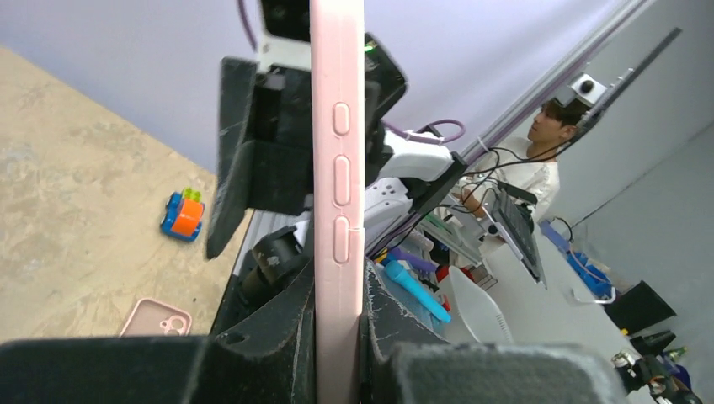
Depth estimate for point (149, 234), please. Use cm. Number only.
56.5
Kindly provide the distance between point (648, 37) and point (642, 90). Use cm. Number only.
34.5
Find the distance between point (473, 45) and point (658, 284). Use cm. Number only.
253.3
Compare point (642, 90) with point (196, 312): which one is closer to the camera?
point (196, 312)
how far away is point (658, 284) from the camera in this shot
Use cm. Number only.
234.2
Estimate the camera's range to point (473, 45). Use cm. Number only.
68.6
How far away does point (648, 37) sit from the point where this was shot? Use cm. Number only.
221.5
